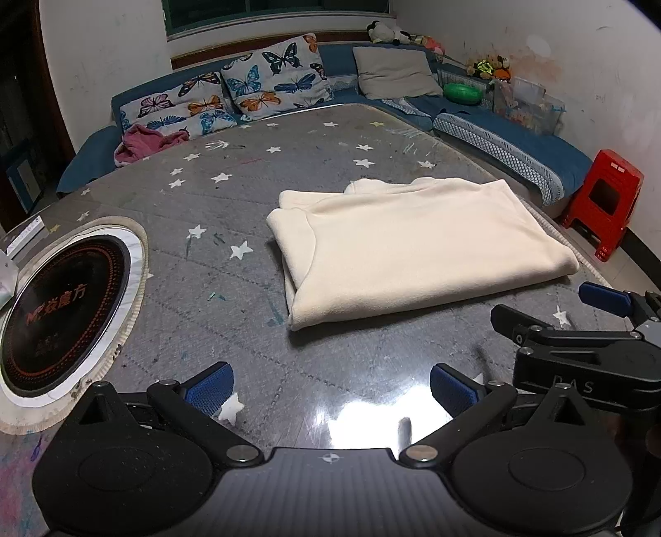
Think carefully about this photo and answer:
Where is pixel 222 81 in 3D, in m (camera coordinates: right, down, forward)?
(-0.630, -1.200, 1.392)

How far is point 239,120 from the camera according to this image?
141.7cm

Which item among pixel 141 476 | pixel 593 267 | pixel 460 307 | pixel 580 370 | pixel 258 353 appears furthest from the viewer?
pixel 593 267

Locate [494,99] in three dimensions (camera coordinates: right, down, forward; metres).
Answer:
(1.028, -1.209, 1.473)

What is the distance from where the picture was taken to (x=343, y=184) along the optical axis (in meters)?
0.353

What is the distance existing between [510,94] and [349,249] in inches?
75.64

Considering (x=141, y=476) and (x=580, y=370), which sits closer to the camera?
(x=141, y=476)

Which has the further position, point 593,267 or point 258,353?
point 593,267

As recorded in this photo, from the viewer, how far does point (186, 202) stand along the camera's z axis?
0.347 metres

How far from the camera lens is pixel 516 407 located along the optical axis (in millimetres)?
81

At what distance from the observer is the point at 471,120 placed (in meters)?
1.366

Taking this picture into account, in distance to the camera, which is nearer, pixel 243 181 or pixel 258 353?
pixel 258 353

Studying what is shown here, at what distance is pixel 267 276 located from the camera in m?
0.258

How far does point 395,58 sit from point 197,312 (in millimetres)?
2199

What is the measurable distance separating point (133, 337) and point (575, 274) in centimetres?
43.3

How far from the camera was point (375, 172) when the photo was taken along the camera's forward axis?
36.9 cm

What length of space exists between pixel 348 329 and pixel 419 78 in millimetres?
2182

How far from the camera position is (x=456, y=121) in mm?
1364

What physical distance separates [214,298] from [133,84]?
1.922 meters

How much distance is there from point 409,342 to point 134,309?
239mm

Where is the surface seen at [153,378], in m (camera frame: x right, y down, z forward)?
(-0.135, 0.066, 0.196)

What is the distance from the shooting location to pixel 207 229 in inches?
12.06

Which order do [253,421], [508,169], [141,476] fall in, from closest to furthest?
[141,476] → [253,421] → [508,169]
